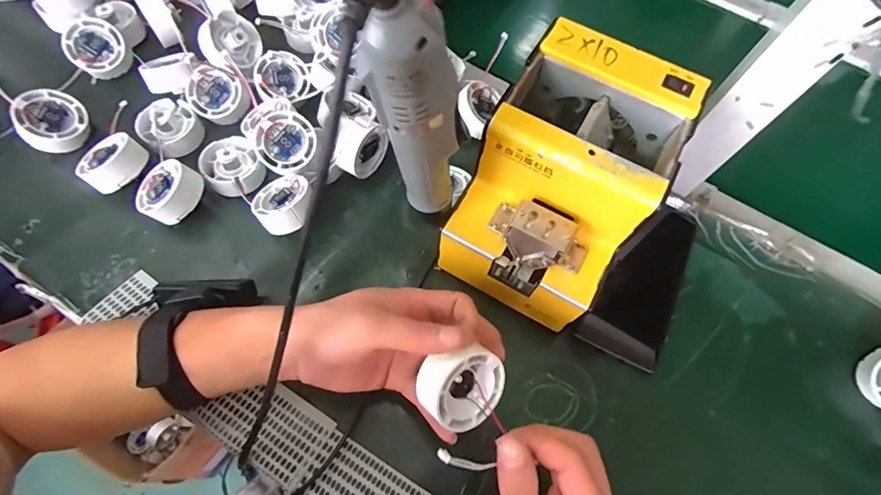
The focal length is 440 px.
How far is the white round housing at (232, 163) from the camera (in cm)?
42.2
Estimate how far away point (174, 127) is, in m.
0.424
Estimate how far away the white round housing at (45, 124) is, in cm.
42.5
